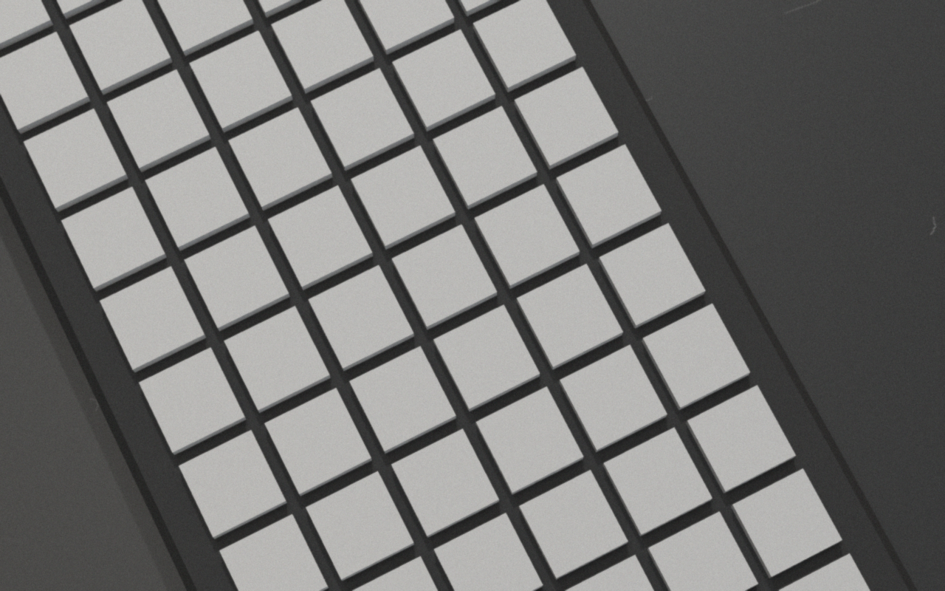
what depth is the spot at column 675, row 93 at
Roughly is fine.
Answer:
approx. 18 in
i need the depth for the spot at column 311, row 238
Roughly is fine.
Answer:
approx. 17 in
What's the depth of the spot at column 229, row 365 in this frame? Roughly is fine.
Answer:
approx. 17 in
